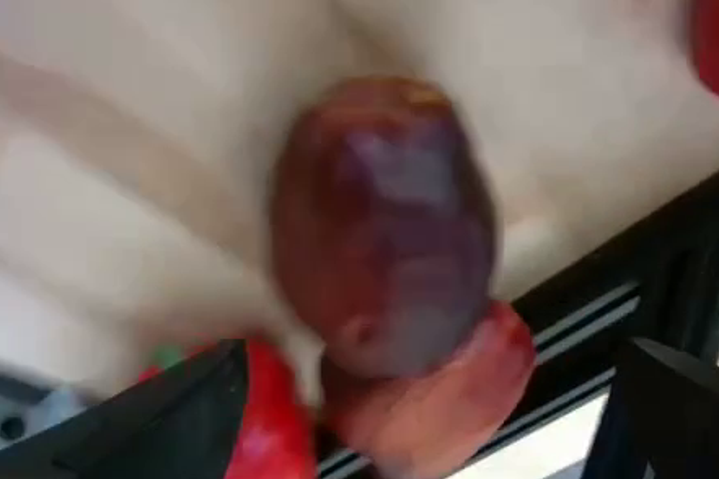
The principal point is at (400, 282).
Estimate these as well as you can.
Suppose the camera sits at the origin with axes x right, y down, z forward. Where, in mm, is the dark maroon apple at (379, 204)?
-4, -18, 120
